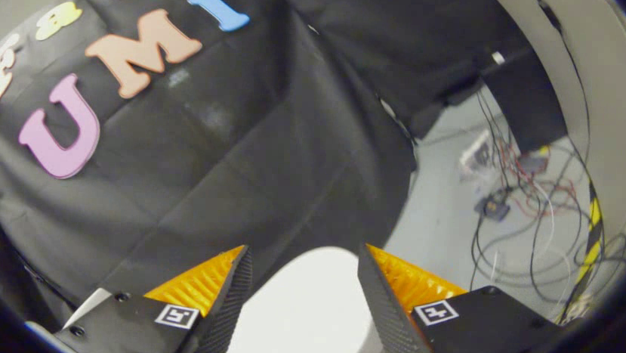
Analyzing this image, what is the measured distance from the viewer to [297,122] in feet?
2.88

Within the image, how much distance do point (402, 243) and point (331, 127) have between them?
572 mm

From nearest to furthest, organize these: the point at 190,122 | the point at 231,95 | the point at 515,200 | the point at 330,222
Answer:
the point at 515,200
the point at 190,122
the point at 231,95
the point at 330,222

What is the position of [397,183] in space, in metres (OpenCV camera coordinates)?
(0.371, 0.040, 1.046)

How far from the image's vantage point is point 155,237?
1.886 ft

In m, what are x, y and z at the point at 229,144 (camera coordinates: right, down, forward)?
(-0.259, -0.110, 0.735)

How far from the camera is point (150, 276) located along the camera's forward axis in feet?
1.78

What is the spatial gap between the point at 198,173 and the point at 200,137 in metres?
0.12

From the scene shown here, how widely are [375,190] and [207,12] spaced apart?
109.1cm

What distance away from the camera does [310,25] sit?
0.95m

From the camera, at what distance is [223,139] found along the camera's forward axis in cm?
72.5

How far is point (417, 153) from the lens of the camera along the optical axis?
47.39 inches

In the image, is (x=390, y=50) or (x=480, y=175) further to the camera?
(x=390, y=50)

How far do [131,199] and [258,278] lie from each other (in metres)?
0.46

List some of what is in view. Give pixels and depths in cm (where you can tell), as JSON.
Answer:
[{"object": "toilet lid", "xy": [302, 323]}, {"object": "floor", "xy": [446, 227], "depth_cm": 69.9}, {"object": "black cloth wall", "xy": [242, 174], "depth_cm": 74.3}]

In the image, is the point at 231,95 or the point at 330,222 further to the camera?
the point at 330,222

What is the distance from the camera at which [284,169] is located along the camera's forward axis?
817 millimetres

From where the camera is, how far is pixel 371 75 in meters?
1.01
